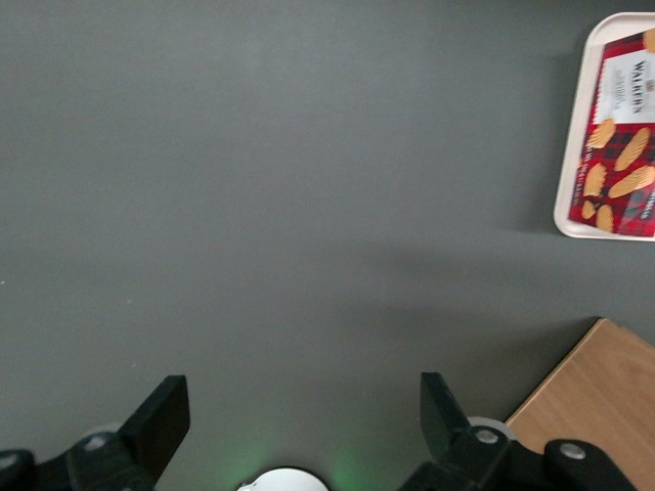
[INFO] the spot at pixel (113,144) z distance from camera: 54.5 cm
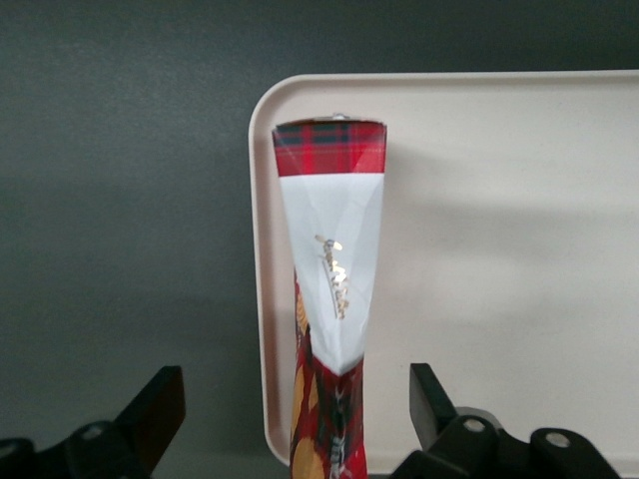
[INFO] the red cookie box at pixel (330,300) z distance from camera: 13.2 cm
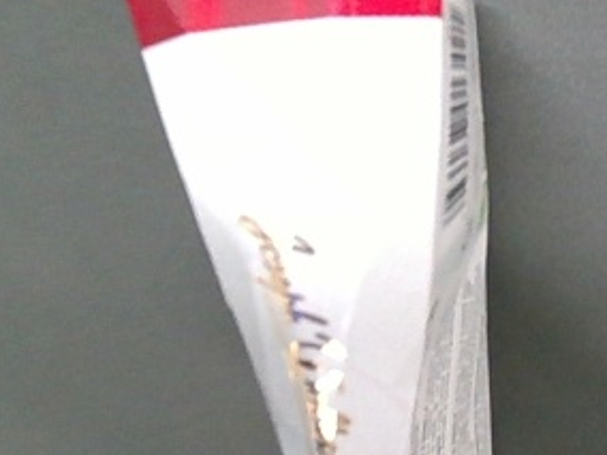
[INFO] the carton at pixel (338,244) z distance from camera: 11.1 cm
